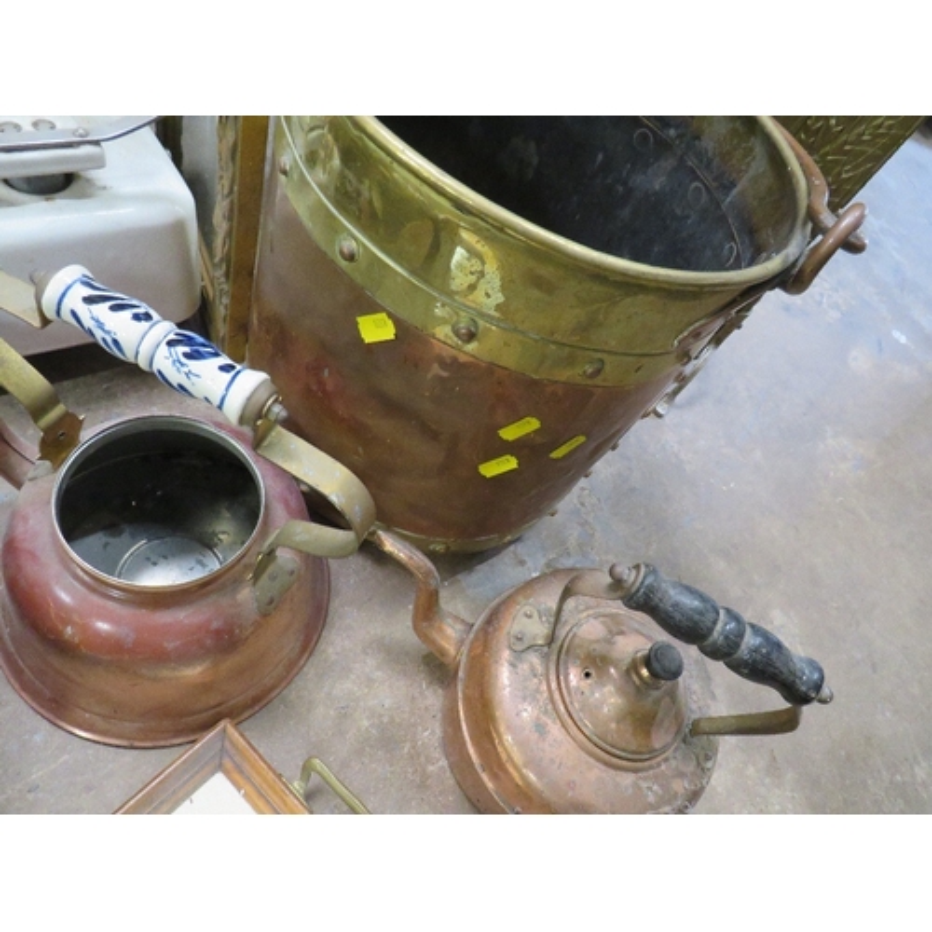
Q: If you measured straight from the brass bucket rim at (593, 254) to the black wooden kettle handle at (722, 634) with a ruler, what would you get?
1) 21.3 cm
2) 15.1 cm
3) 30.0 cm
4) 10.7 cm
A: 1)
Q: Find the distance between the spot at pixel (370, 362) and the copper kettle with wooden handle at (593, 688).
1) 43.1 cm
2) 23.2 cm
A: 2)
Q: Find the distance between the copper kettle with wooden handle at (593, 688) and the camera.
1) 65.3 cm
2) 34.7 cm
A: 1)
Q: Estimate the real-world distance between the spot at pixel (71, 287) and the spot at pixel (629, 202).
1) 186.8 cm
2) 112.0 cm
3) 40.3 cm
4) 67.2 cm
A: 3)
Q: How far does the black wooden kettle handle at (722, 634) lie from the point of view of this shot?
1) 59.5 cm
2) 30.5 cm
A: 1)
